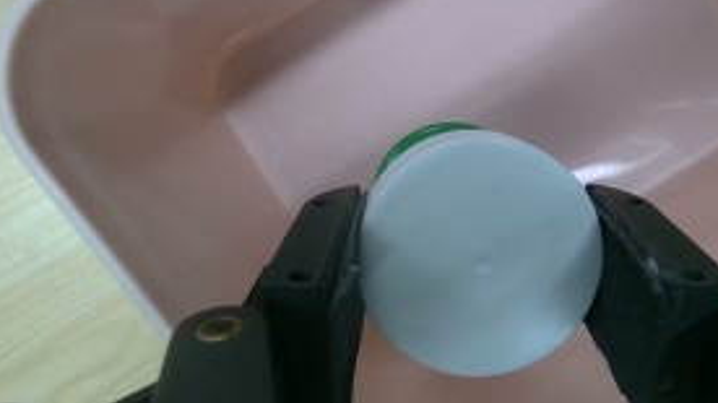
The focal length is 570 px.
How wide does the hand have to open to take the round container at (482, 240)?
4.1 centimetres
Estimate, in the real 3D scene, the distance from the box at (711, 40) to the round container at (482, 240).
20.5 centimetres
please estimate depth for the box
24.4 centimetres
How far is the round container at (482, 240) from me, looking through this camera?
9.3 centimetres
